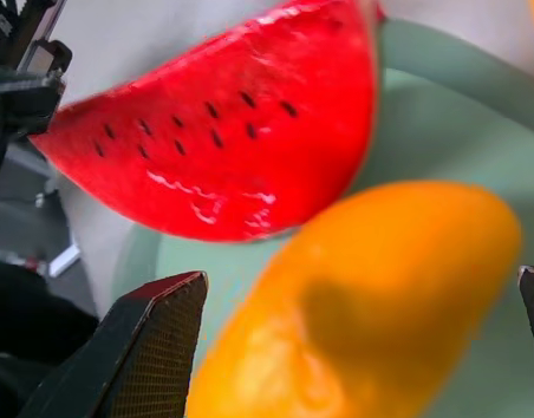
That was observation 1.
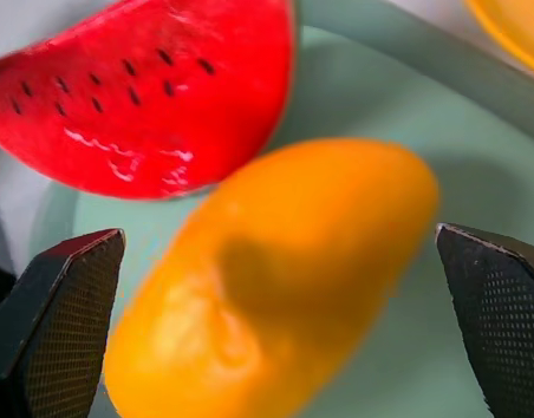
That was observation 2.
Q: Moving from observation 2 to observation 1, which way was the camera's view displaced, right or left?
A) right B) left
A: B)
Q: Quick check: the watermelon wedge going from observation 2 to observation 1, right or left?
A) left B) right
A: B)
